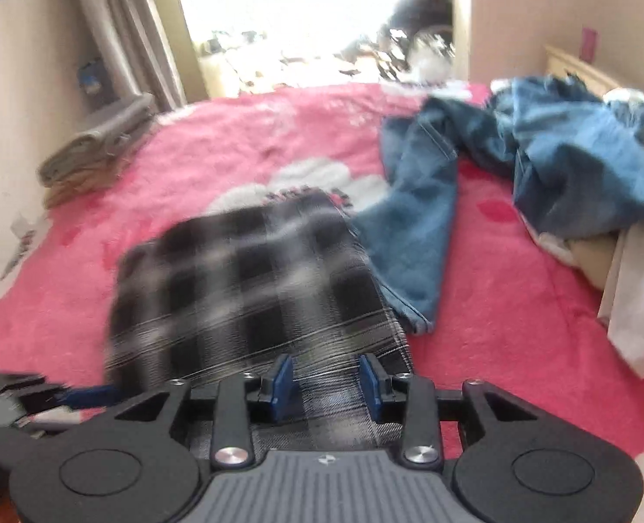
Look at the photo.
### closer one? the spot at pixel (264, 432) / the spot at pixel (187, 287)
The spot at pixel (264, 432)

### Measure the spot at pixel (208, 293) to the spot at pixel (127, 304), straight line. Answer in cm.
8.9cm

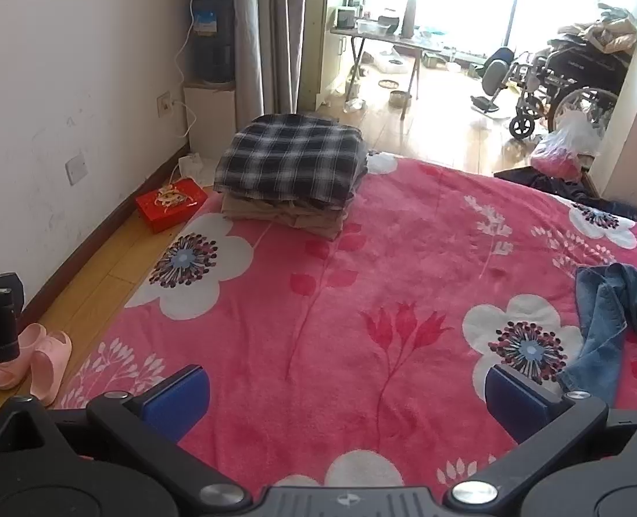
### closer one? the spot at pixel (455, 153) / the spot at pixel (148, 144)
The spot at pixel (148, 144)

### Measure the spot at pixel (148, 144) to the spot at pixel (244, 41), straight line. Answer in cm.
53.5cm

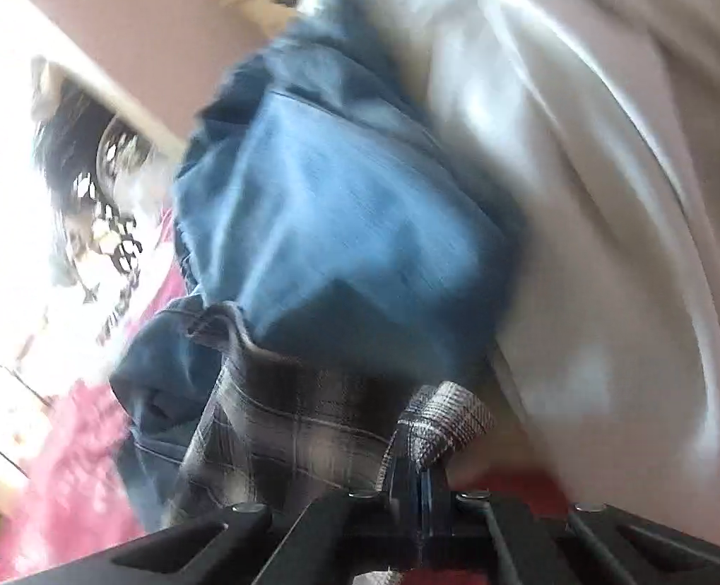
### closer one? the spot at pixel (402, 133) / the spot at pixel (34, 120)
The spot at pixel (402, 133)

### Measure the spot at pixel (34, 120) to the spot at pixel (631, 279), straight line. Answer in cm.
192.0cm

